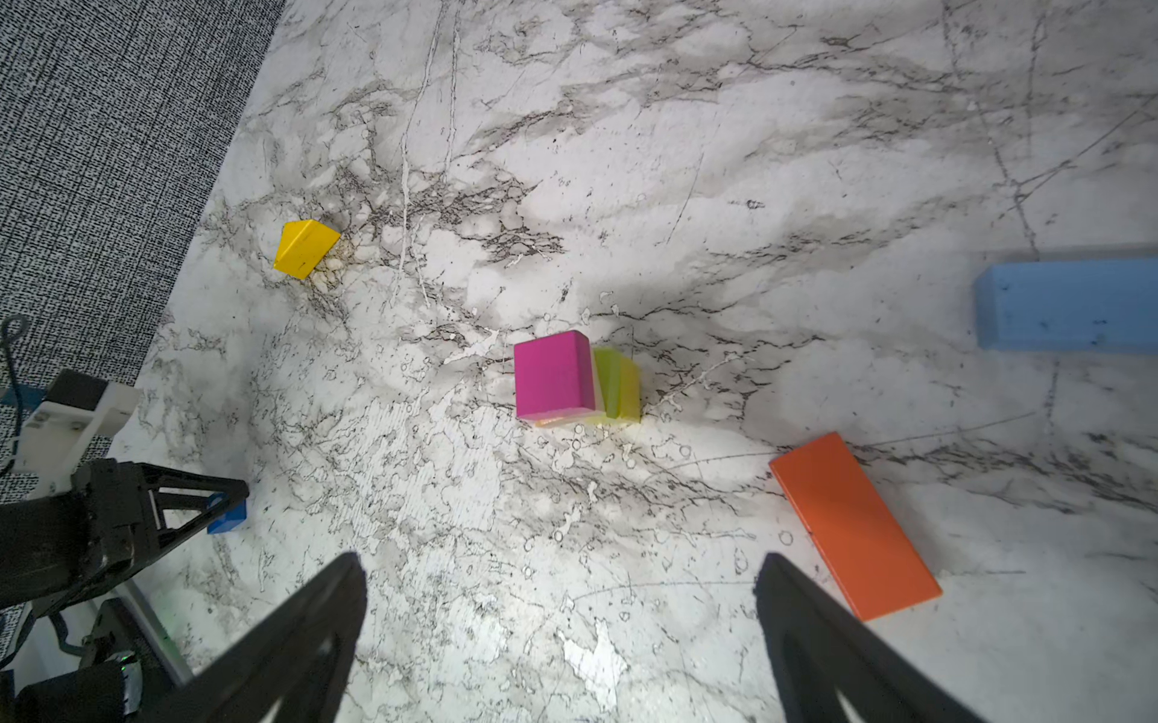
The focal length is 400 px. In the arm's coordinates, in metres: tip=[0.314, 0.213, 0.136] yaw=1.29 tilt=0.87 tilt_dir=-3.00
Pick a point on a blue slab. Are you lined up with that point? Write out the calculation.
Blue slab: at (1035, 312)
Going straight down, the gripper lands at: (667, 527)
Gap right in the image ≈ 0.143 m
Gap up in the image ≈ 0.075 m
Image right, in the arm's axes = (cos(yaw), sin(yaw)) = (cos(1.29), sin(1.29)) = (0.277, 0.961)
Image up, in the arm's axes = (-sin(yaw), cos(yaw)) = (-0.961, 0.277)
Move = gap right × image right + gap up × image up = 0.143 × (0.277, 0.961) + 0.075 × (-0.961, 0.277) = (-0.032, 0.158) m
New position = tip + move = (0.314, 0.213) + (-0.032, 0.158) = (0.282, 0.371) m
Length of the move = √((-0.032)² + 0.158²) = 0.161 m
Lined up (within 0.02 m)? 0.161 ≥ 0.02, so no
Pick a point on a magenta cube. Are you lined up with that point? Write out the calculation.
Magenta cube: at (552, 359)
Going straight down, the gripper lands at: (667, 527)
Gap right in the image ≈ -0.025 m
Gap up in the image ≈ 0.065 m
Image right, in the arm's axes = (cos(yaw), sin(yaw)) = (cos(1.29), sin(1.29)) = (0.277, 0.961)
Image up, in the arm's axes = (-sin(yaw), cos(yaw)) = (-0.961, 0.277)
Move = gap right × image right + gap up × image up = -0.025 × (0.277, 0.961) + 0.065 × (-0.961, 0.277) = (-0.069, -0.006) m
New position = tip + move = (0.314, 0.213) + (-0.069, -0.006) = (0.245, 0.207) m
Length of the move = √((-0.069)² + (-0.006)²) = 0.069 m
Lined up (within 0.02 m)? 0.069 ≥ 0.02, so no
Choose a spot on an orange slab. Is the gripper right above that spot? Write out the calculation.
Orange slab: at (882, 576)
Going straight down, the gripper lands at: (667, 527)
Gap right in the image ≈ 0.081 m
Gap up in the image ≈ -0.011 m
Image right, in the arm's axes = (cos(yaw), sin(yaw)) = (cos(1.29), sin(1.29)) = (0.277, 0.961)
Image up, in the arm's axes = (-sin(yaw), cos(yaw)) = (-0.961, 0.277)
Move = gap right × image right + gap up × image up = 0.081 × (0.277, 0.961) + (-0.011) × (-0.961, 0.277) = (0.033, 0.075) m
New position = tip + move = (0.314, 0.213) + (0.033, 0.075) = (0.347, 0.288) m
Length of the move = √(0.033² + 0.075²) = 0.082 m
Lined up (within 0.02 m)? 0.082 ≥ 0.02, so no
